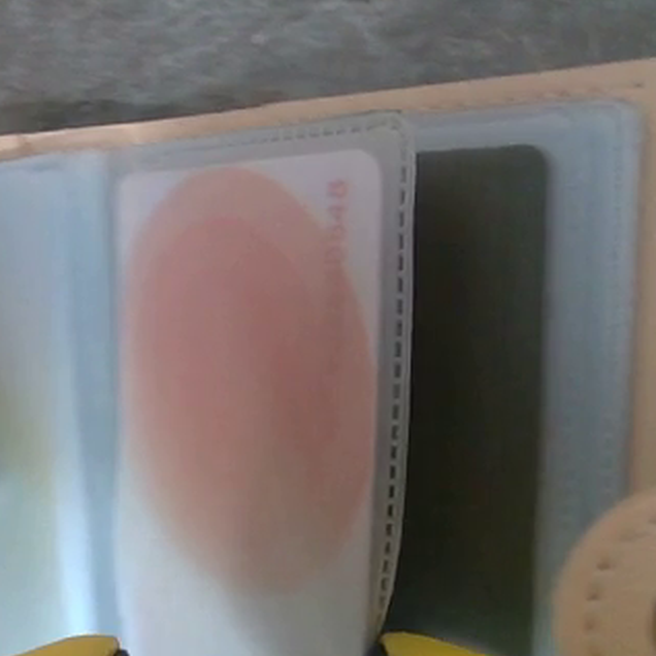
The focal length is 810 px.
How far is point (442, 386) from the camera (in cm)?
9.9
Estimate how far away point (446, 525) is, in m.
0.101
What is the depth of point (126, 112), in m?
0.129
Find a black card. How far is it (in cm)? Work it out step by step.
Position in the image: (479, 395)
Edge pixels: (412, 399), (540, 406)
Span in the image = √((540 - 412)² + (406 - 399)²) = 128 px
Actual span ≈ 1.5 cm
Depth = focal length · actual span / span in the image = 810 · 1.5 / 128 = 9.5 cm
